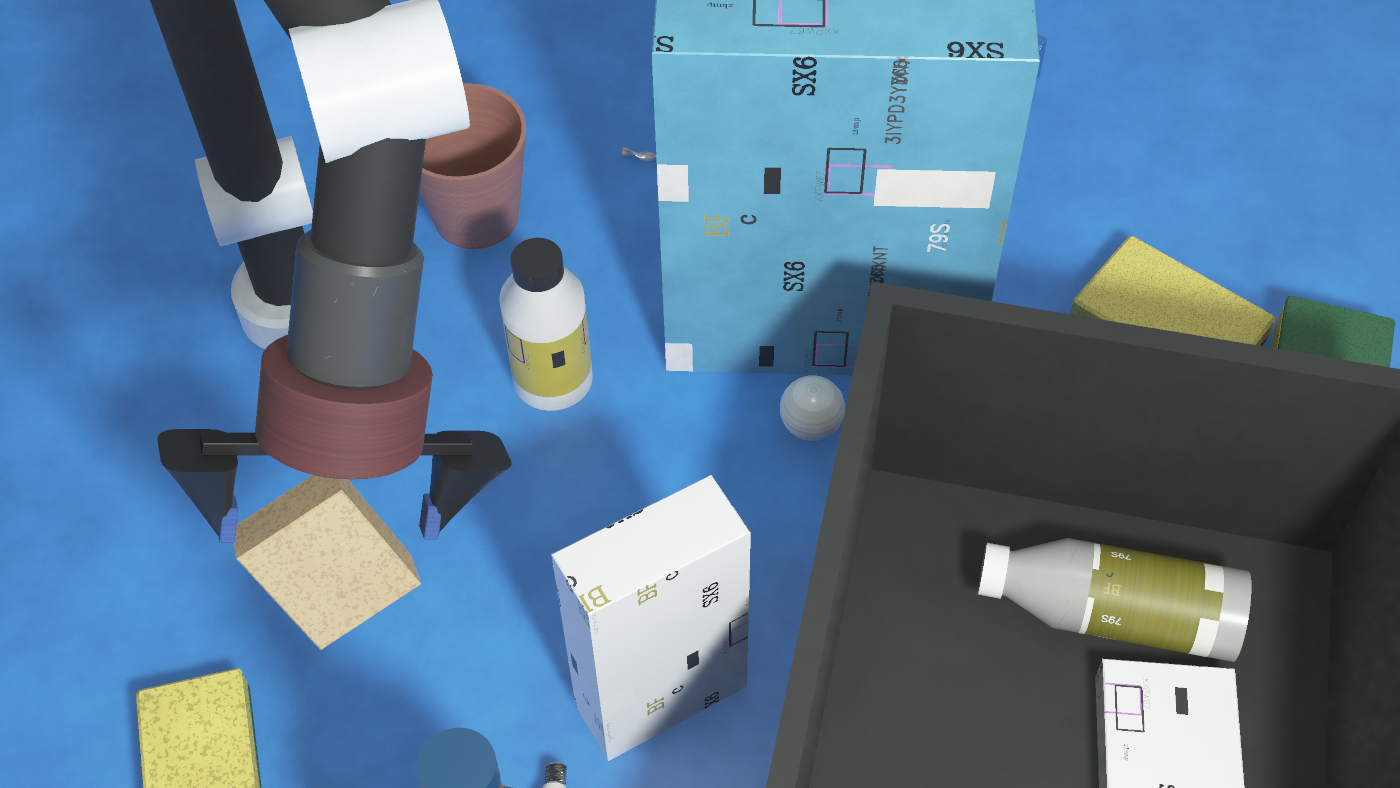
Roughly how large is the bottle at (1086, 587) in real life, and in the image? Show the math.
Physical size: about 14.7 cm
Endpoints: (981, 569), (1248, 617)
Size in pixels = sqrt((1248 - 981)^2 + (617 - 569)^2) = 271 px
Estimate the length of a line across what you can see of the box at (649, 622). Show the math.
Physical size: about 10.9 cm
Endpoints: (569, 663), (749, 573)
Size in pixels = sqrt((749 - 569)^2 + (663 - 573)^2) = 201 px
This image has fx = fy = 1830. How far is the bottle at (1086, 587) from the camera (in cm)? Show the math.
Depth = focal length * physical size / size in pixels = 1830 * 14.7 / 271 = 99.3 cm
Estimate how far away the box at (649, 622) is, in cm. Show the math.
Depth = focal length * physical size / size in pixels = 1830 * 10.9 / 201 = 99.2 cm
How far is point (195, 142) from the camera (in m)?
1.27
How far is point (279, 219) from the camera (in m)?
1.07
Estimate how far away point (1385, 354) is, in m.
1.12
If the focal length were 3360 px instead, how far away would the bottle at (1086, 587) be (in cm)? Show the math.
Depth = focal length * physical size / size in pixels = 3360 * 14.7 / 271 = 182.3 cm
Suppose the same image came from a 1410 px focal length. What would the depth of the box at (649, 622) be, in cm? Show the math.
Depth = focal length * physical size / size in pixels = 1410 * 10.9 / 201 = 76.5 cm
